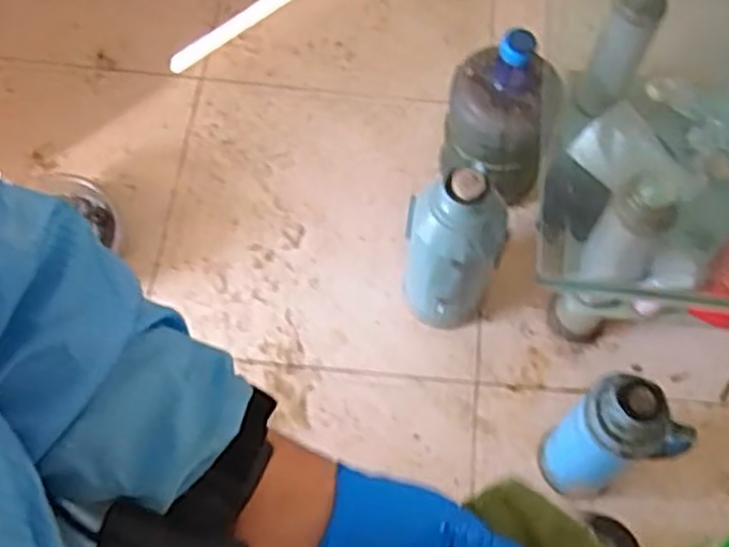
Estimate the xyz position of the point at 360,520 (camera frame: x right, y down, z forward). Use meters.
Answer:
(-0.002, 0.136, 0.441)

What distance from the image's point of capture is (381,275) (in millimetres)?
1547

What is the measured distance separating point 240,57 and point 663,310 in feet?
3.46

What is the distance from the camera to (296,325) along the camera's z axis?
1525 millimetres

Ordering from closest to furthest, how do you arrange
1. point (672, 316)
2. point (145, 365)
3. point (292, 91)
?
point (145, 365) → point (672, 316) → point (292, 91)

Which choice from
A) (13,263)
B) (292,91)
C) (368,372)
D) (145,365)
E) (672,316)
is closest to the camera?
(13,263)

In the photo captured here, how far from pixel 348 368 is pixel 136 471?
3.620 feet

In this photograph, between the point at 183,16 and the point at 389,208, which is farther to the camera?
the point at 183,16

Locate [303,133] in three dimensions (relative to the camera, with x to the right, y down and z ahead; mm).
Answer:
(-129, -301, 1726)

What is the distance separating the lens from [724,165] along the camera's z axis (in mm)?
1482

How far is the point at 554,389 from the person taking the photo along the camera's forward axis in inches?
56.86

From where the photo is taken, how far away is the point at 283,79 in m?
1.76

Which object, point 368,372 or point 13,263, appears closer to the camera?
point 13,263

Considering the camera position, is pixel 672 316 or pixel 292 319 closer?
pixel 672 316

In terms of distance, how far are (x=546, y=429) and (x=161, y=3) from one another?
4.287 feet

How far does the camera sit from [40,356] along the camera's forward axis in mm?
361

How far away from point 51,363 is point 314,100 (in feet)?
4.76

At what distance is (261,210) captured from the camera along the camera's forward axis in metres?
1.62

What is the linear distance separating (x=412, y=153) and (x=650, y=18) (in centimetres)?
55.3

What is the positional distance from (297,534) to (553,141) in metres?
1.11

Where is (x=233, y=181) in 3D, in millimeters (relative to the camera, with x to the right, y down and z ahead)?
(-267, -188, 1650)

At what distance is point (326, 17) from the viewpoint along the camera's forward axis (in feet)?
6.06

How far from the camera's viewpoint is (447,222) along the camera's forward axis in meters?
1.22
